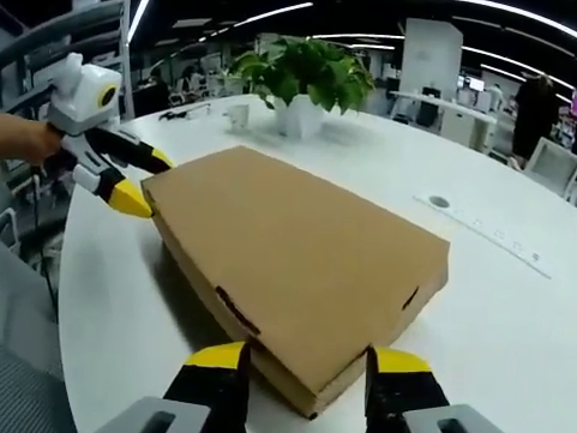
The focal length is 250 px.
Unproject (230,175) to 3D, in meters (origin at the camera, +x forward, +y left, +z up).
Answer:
(0.265, 0.062, 0.044)

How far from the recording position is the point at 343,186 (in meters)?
0.447

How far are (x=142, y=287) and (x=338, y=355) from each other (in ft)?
0.804

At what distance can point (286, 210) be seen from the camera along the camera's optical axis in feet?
0.650

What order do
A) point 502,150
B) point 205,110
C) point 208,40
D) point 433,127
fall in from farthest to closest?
point 208,40 → point 433,127 → point 502,150 → point 205,110

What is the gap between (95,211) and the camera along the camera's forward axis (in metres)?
0.392

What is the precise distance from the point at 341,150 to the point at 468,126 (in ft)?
8.854

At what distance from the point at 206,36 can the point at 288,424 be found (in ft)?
23.076

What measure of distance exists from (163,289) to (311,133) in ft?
1.980

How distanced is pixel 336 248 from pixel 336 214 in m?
0.040

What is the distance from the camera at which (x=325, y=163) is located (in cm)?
53.9

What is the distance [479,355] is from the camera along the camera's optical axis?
0.543 feet

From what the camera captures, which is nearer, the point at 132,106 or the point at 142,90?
the point at 132,106

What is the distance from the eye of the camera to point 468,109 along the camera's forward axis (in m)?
2.477

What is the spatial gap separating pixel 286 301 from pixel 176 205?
14.9cm

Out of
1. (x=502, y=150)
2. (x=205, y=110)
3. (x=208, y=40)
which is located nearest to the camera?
(x=205, y=110)

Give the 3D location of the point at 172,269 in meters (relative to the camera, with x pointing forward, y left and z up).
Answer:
(0.275, 0.139, -0.061)

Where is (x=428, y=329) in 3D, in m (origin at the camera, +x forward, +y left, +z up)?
(0.201, -0.135, -0.109)

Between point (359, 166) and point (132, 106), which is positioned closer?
point (359, 166)

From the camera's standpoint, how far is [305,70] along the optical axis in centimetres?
55.6

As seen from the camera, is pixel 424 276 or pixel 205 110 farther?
pixel 205 110

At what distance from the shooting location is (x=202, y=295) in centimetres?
17.4

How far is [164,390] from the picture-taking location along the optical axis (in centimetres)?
15.5
